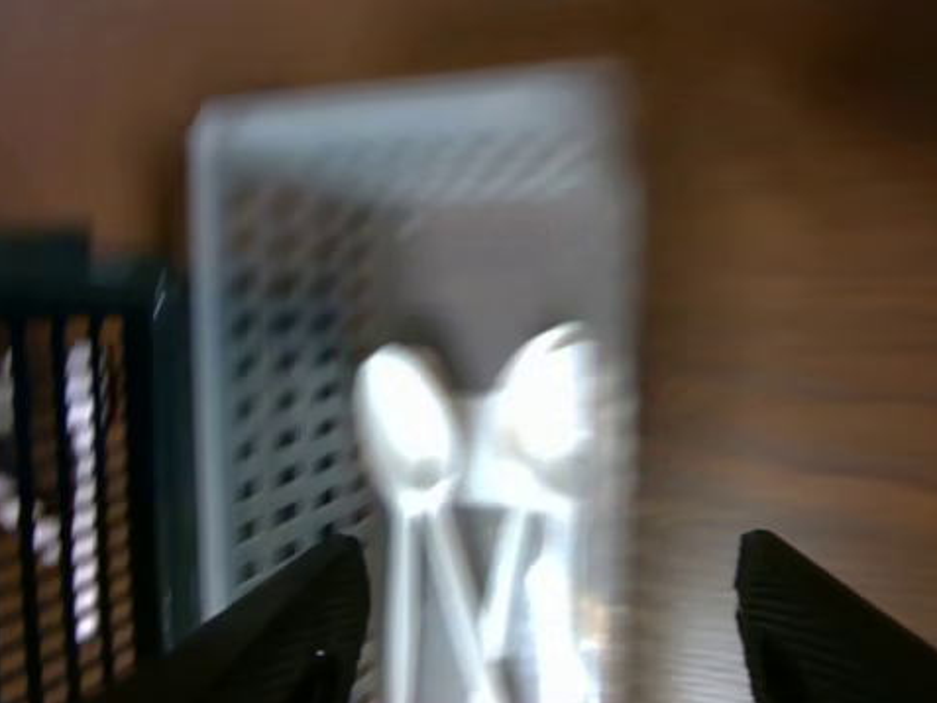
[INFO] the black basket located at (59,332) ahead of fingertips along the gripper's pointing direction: 16.4cm
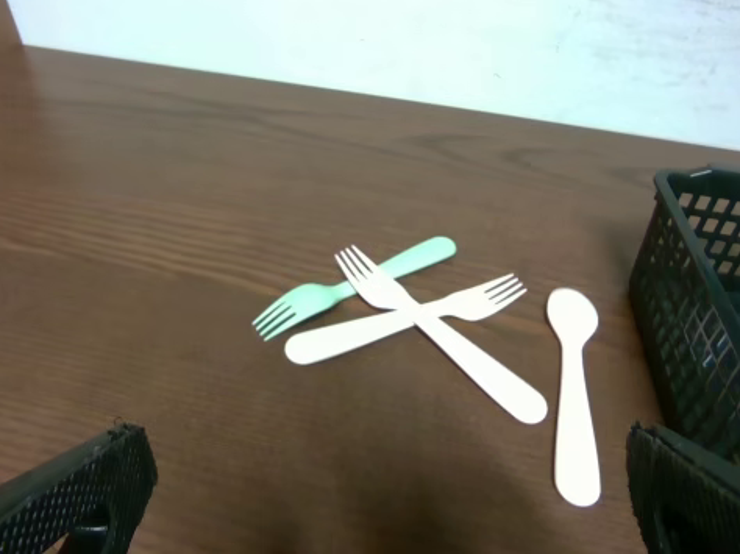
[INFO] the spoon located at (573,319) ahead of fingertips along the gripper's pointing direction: 21.7cm
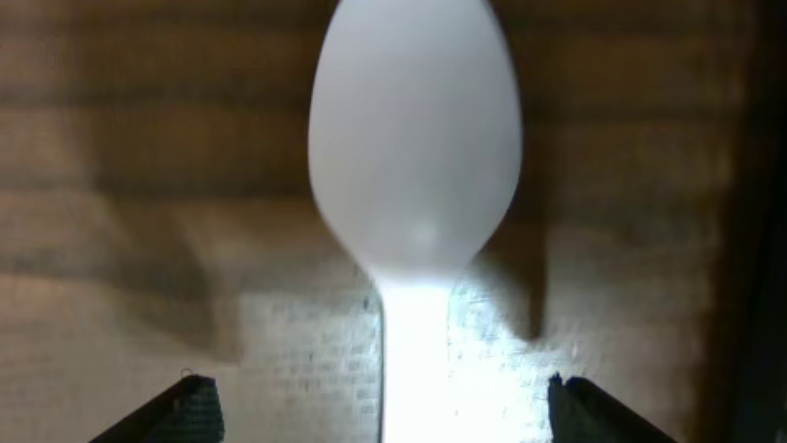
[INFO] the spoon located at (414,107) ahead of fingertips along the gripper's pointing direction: 0.9cm
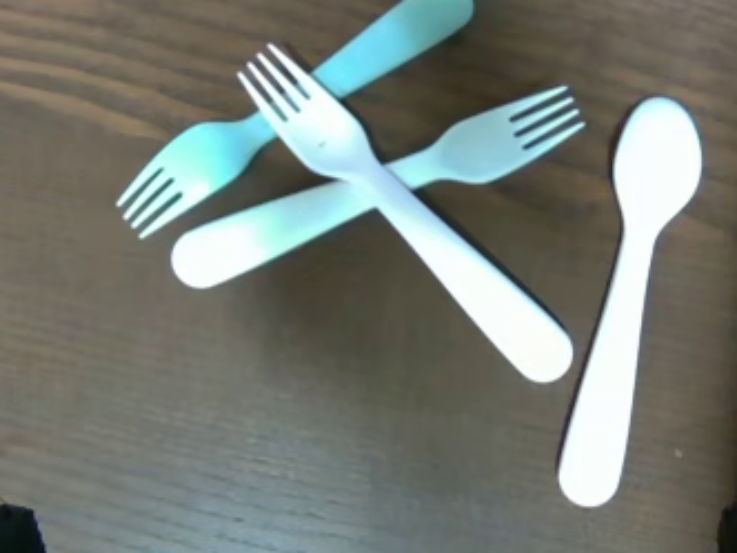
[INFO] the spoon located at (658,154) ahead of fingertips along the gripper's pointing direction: 20.4cm
